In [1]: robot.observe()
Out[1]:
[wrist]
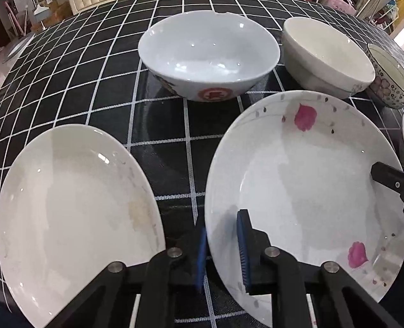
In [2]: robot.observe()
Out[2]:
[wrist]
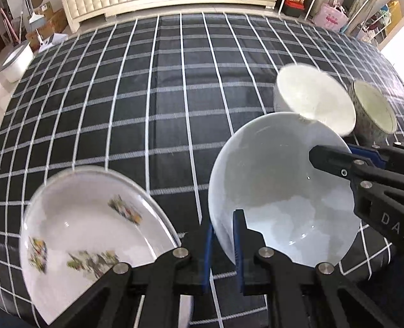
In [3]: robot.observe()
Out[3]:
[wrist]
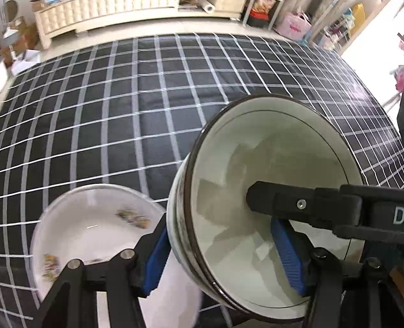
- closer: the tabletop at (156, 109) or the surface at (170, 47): The tabletop at (156, 109)
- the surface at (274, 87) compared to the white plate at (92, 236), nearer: The white plate at (92, 236)
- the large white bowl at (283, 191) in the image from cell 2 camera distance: 0.144 meters
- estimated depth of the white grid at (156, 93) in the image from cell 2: 0.241 meters
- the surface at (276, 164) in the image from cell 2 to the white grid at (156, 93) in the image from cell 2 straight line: 0.180 meters
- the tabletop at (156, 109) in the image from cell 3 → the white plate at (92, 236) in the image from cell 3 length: 0.200 meters
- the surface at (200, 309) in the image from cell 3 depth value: 0.172 meters
